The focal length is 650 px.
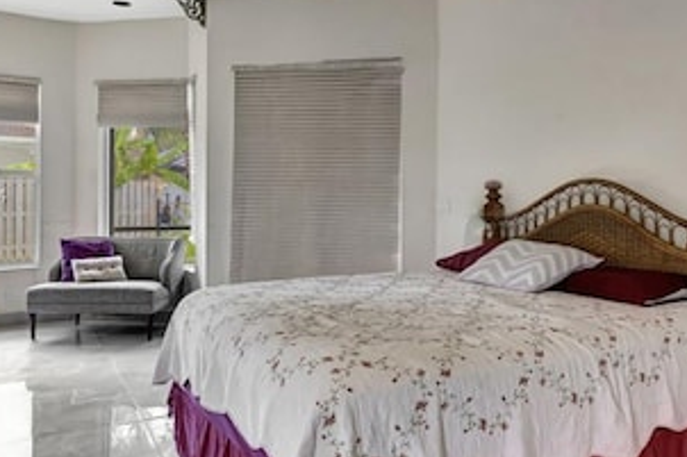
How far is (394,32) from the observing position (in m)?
5.03

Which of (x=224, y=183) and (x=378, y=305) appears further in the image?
(x=224, y=183)

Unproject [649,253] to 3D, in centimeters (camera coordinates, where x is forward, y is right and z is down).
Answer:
(307, 154, 13)

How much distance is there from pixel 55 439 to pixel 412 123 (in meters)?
3.06

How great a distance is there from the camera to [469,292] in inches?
125

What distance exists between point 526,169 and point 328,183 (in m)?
1.76

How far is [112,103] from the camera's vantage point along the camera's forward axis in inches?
263

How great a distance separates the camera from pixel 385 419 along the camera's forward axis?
5.76ft

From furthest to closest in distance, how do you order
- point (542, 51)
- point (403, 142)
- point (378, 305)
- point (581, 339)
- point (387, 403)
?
1. point (403, 142)
2. point (542, 51)
3. point (378, 305)
4. point (581, 339)
5. point (387, 403)

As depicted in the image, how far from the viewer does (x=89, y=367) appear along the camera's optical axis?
16.5ft

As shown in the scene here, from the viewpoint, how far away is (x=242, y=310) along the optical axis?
2697 mm

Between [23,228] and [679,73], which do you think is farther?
[23,228]

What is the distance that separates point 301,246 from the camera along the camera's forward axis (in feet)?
17.6

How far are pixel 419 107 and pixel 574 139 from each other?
158cm

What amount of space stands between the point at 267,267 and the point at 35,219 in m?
2.63

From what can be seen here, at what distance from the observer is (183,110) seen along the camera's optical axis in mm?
6467

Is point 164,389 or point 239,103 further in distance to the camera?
point 239,103

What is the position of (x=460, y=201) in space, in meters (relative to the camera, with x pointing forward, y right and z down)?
(4.70, 0.88, -0.20)

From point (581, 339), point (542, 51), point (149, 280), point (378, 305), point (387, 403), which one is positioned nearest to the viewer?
point (387, 403)

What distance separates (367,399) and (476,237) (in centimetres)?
289

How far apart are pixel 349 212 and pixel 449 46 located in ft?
4.96

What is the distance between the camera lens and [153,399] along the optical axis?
14.0 feet

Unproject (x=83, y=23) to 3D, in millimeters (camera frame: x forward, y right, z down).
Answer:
(6715, -2467, -2009)
